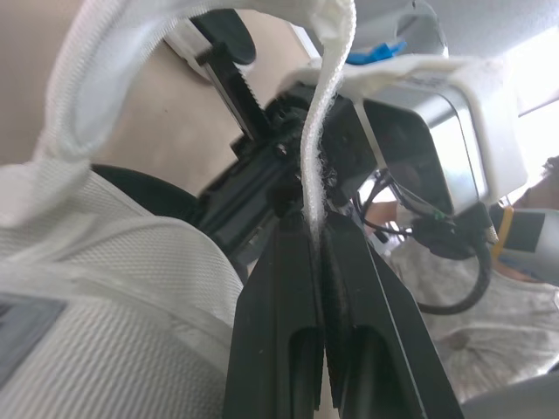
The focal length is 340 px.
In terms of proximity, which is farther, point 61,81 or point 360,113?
point 360,113

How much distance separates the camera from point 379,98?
110 millimetres

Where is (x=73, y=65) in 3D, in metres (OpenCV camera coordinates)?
(-0.040, -0.027, 0.065)

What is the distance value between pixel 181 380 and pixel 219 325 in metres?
0.016

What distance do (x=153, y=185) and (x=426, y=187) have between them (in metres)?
0.104

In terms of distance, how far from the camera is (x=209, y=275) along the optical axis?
0.325ft

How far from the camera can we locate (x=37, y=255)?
0.230ft

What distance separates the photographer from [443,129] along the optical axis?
0.093 m

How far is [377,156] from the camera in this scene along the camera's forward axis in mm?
139

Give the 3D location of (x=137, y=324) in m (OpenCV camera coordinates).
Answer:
(-0.028, 0.023, 0.068)

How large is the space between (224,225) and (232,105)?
5.5 centimetres

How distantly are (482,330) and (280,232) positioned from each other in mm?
979

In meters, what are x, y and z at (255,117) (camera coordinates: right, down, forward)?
(-0.011, -0.040, 0.149)

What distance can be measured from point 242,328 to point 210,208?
0.237 feet

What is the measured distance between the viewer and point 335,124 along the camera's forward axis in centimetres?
13.3

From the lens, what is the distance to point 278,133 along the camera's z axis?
147mm

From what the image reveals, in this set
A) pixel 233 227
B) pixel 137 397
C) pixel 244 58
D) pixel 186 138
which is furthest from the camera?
pixel 244 58

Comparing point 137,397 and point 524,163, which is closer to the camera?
point 137,397

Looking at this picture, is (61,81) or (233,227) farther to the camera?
(233,227)

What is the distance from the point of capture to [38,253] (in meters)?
0.071

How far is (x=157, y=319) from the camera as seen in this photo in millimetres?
71

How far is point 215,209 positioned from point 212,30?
171mm

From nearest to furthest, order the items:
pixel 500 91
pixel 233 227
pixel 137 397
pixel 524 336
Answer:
pixel 137 397, pixel 500 91, pixel 233 227, pixel 524 336
